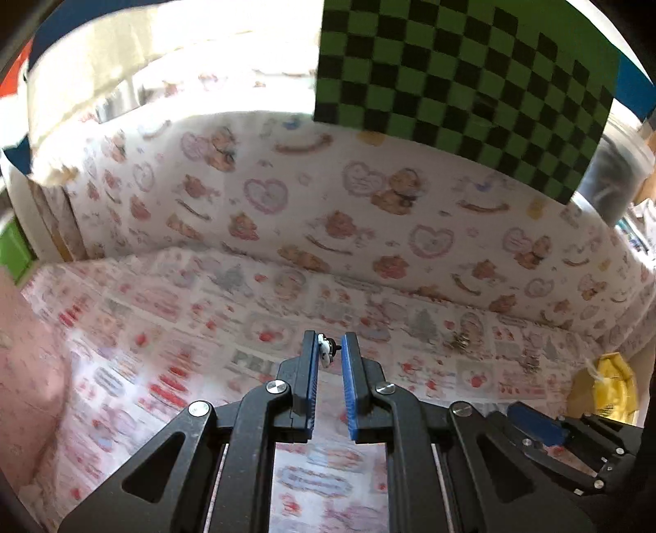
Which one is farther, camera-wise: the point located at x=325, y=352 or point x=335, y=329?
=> Point x=335, y=329 is the more distant one.
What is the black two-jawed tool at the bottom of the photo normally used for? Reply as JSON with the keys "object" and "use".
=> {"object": "gripper", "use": "grasping and holding objects"}
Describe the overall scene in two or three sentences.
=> A black two-jawed gripper reaches in from the bottom of the view over fabric printed with pink, red and grey designs. Behind it is a raised band of pale fabric with teddy bears and hearts, and a green and black checkered item hangs at the top. A shiny yellow item sits at the right side.
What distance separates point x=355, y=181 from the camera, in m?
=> It's about 0.158 meters away.
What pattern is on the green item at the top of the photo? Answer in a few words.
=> Green and black checkerboard
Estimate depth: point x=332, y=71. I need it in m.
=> Point x=332, y=71 sits about 0.092 meters away.
